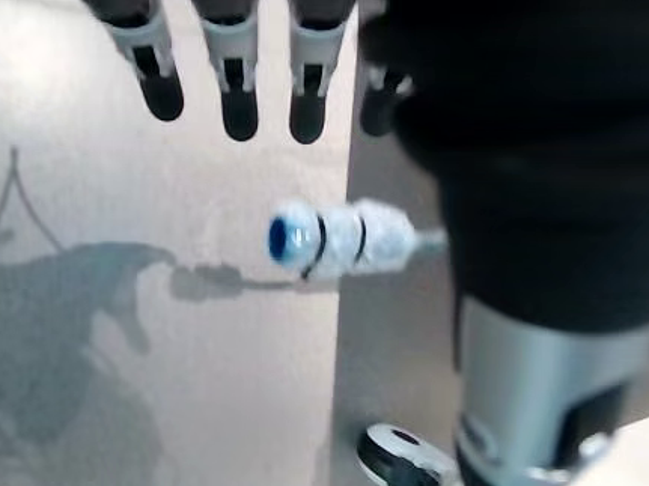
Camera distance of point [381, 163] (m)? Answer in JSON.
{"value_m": 0.66}

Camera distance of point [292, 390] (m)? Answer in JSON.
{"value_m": 0.61}

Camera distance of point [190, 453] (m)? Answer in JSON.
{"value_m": 0.54}

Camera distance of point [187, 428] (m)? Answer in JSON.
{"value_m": 0.54}

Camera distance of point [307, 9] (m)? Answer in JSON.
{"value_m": 0.13}

